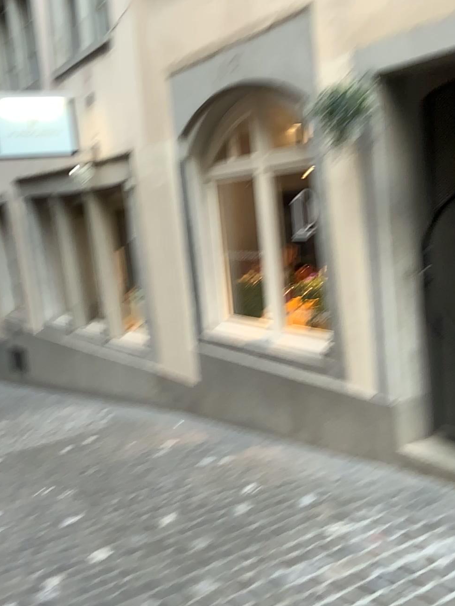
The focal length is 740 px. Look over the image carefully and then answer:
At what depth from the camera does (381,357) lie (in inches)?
166

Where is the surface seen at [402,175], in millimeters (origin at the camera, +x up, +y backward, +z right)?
(678, -4026, 936)

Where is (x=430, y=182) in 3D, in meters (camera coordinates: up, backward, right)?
(0.63, -3.98, 1.07)

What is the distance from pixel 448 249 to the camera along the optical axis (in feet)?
13.1

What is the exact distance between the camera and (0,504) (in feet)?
15.3

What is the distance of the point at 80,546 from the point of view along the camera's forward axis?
380cm

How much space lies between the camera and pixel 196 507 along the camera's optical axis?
13.4ft

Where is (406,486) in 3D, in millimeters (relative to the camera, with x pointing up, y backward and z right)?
(-951, -3819, 924)

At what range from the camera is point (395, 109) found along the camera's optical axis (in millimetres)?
4024

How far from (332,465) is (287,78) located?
2396mm

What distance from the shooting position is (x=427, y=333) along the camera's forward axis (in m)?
4.17

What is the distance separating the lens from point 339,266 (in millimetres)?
4444

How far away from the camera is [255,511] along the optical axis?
3.87 metres
